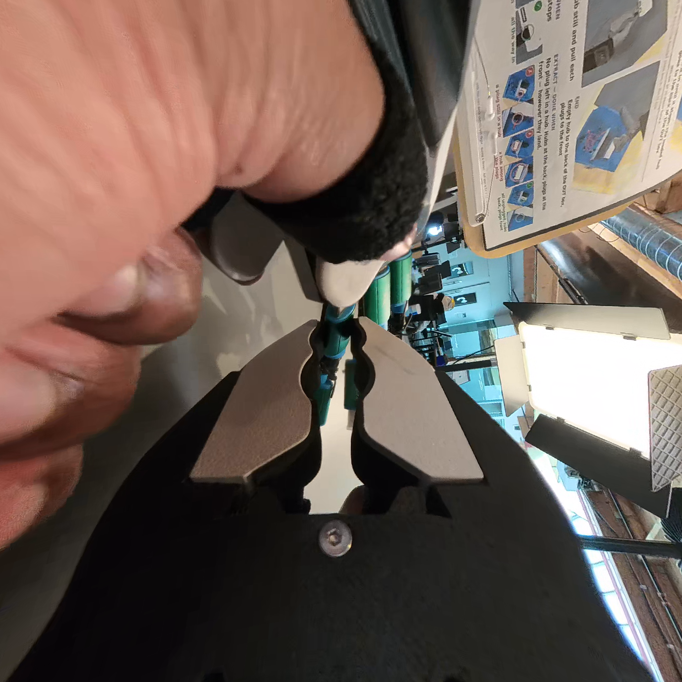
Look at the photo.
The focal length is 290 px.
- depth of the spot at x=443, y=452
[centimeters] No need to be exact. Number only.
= 7
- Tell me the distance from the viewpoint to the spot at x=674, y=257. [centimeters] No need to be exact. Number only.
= 194
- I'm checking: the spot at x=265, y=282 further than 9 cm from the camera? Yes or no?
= yes
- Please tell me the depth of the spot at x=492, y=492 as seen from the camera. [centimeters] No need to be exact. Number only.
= 6
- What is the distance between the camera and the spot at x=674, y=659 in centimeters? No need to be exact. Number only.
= 354
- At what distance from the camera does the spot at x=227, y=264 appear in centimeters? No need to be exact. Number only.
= 10
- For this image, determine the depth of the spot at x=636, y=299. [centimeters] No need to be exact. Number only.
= 283
